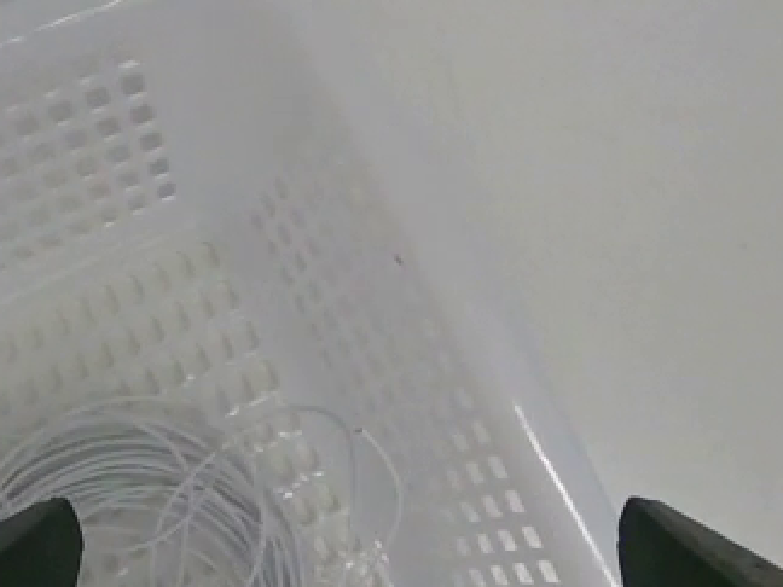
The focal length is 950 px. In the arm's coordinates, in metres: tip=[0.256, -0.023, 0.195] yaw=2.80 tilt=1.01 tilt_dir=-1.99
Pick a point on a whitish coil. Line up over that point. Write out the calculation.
Whitish coil: at (230, 542)
Where the gripper would land: (292, 523)
Error right in the image ~ -0.021 m
Error up in the image ~ -0.006 m
Image right, in the arm's axes = (cos(yaw), sin(yaw)) = (cos(2.80), sin(2.80)) = (-0.942, 0.335)
Image up, in the arm's axes = (-sin(yaw), cos(yaw)) = (-0.335, -0.942)
Move = error right * image right + error up * image up = -0.021 * (-0.942, 0.335) + (-0.006) * (-0.335, -0.942) = (0.022, -0.001) m
New position = tip + move = (0.256, -0.023) + (0.022, -0.001) = (0.278, -0.024) m
Length of the move = sqrt(0.022**2 + (-0.001)**2) = 0.022 m
Lined up before moving (within 0.02 m)? 0.022 >= 0.02, so no
